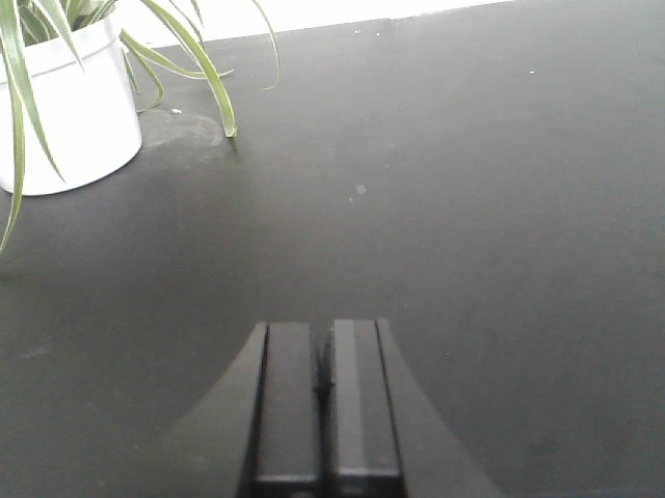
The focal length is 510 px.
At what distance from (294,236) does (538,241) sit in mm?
165

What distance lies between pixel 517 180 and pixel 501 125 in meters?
0.093

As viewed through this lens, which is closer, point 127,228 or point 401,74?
point 127,228

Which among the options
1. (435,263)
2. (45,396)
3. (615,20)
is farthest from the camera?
(615,20)

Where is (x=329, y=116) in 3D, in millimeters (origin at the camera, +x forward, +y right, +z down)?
(529, 8, -115)

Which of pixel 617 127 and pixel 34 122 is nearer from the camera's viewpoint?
pixel 34 122

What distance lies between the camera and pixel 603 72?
52.3 centimetres

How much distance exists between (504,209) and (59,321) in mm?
309

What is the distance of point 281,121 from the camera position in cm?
53.6

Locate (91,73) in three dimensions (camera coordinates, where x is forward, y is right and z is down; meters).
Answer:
(0.432, -0.193, -0.130)

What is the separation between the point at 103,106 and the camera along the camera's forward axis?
1.492ft

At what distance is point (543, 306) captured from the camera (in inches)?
11.39

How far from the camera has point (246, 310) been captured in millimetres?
319

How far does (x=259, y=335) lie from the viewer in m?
0.112

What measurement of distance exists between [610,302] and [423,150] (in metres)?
0.206

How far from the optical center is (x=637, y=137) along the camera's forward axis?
416 millimetres

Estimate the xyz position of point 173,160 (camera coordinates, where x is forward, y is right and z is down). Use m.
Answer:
(0.496, -0.144, -0.066)

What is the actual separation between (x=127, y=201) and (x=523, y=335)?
0.333 meters

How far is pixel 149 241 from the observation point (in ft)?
1.290

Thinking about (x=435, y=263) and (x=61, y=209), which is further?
(x=61, y=209)

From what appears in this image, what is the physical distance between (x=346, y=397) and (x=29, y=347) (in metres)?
0.295

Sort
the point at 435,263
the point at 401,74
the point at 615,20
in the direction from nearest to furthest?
the point at 435,263 → the point at 401,74 → the point at 615,20

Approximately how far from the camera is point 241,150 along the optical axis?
49.4 centimetres
